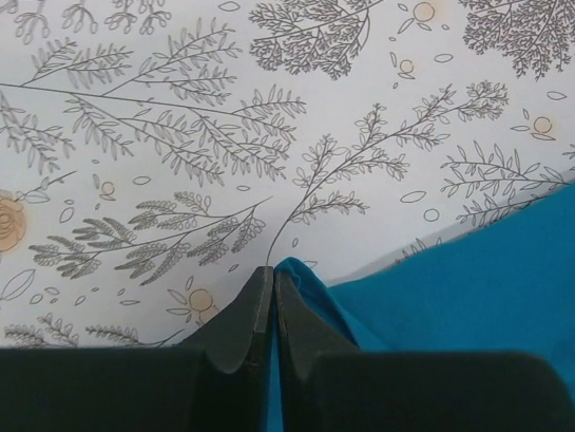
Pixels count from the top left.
I need to know: is the spot at pixel (134,70) over 9 cm from the camera? Write 1 for yes and 0 for no.
1
How far away from the viewer does the spot at pixel (333,350) sit?
7.8 cm.
Can you tell if the spot at pixel (482,39) is more than 40 cm away from the camera? Write 1 for yes and 0 for no.
0
